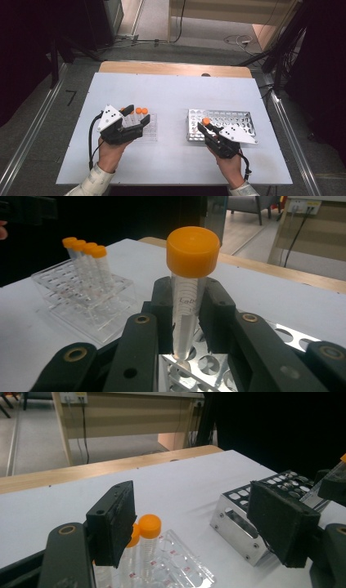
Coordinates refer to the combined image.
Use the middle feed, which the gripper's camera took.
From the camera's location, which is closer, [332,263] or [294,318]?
[294,318]

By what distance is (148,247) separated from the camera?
22.01 inches

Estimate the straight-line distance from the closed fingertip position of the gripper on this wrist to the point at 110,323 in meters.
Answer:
0.214

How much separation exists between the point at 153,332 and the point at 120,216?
3.749 ft

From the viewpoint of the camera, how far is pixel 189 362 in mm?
157

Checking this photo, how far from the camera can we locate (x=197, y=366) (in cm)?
15.4

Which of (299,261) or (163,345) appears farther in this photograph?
(299,261)

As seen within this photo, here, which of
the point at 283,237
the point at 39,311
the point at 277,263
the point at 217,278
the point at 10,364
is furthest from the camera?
the point at 277,263

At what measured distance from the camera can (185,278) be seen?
0.067 metres

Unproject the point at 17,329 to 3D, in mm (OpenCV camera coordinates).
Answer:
(-256, 58, 290)

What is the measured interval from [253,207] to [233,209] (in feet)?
1.065

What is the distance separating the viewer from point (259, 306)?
319 mm

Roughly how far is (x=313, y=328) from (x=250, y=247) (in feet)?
7.398

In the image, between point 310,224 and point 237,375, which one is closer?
point 237,375

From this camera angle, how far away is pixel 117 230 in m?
1.072

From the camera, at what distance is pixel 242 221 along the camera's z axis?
3271mm

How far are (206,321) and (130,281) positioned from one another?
0.654 feet

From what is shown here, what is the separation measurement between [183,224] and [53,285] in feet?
4.410

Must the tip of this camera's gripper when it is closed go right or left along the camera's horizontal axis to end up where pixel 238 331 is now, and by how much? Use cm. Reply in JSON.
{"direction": "right", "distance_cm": 1.7}

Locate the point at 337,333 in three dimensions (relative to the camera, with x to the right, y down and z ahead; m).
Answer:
(0.249, 0.059, 0.265)

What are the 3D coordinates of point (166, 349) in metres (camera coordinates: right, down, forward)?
(-0.003, 0.025, 0.082)

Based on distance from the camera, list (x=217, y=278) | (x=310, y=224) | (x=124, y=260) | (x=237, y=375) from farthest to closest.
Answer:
(x=310, y=224)
(x=124, y=260)
(x=217, y=278)
(x=237, y=375)

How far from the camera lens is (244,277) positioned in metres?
0.399

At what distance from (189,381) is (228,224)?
11.056ft

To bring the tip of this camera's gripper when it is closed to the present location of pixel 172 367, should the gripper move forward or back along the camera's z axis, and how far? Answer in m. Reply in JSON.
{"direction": "forward", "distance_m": 0.064}

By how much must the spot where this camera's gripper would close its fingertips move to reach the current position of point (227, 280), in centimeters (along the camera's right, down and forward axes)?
(11.2, -3.9, 27.8)

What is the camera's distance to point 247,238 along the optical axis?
2580mm
